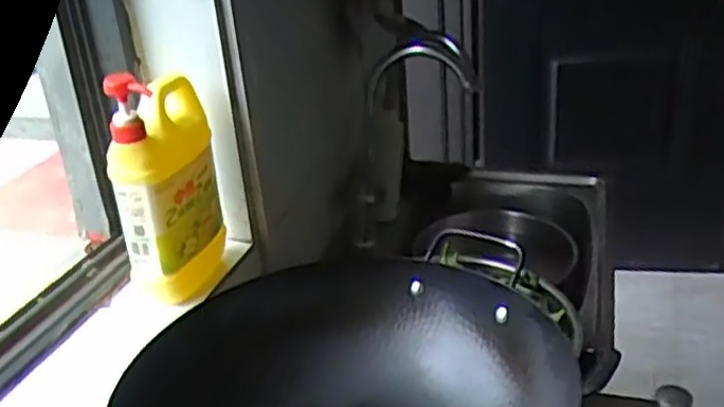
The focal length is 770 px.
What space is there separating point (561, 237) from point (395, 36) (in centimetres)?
46.1

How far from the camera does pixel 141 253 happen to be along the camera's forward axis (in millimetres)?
796

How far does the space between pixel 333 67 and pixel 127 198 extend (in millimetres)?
438

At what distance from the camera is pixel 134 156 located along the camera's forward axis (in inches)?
29.35

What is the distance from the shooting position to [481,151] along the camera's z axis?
2.310 metres

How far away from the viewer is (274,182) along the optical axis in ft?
3.891

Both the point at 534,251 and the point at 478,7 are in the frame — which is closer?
the point at 534,251

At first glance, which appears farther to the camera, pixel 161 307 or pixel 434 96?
pixel 434 96

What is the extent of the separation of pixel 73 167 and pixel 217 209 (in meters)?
0.251

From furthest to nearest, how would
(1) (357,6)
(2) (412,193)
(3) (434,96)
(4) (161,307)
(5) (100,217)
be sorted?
(3) (434,96) > (2) (412,193) > (1) (357,6) > (5) (100,217) > (4) (161,307)

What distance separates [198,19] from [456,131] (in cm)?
148.6

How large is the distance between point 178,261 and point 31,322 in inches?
7.33

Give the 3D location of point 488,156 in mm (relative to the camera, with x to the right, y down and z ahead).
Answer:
(388, -144, 2362)

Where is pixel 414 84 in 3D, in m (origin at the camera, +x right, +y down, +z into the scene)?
(0.133, -0.303, 1.958)

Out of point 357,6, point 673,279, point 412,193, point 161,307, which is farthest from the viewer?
point 673,279

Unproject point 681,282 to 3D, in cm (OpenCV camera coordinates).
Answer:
(100.1, 24.7, 241.5)

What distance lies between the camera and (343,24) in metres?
1.108

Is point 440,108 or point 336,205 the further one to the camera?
point 440,108

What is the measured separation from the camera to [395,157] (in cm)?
126.6

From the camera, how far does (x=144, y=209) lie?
770 mm

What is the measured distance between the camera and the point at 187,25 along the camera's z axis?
83.0 cm

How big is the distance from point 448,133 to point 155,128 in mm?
1547

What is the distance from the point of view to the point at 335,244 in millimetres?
1208
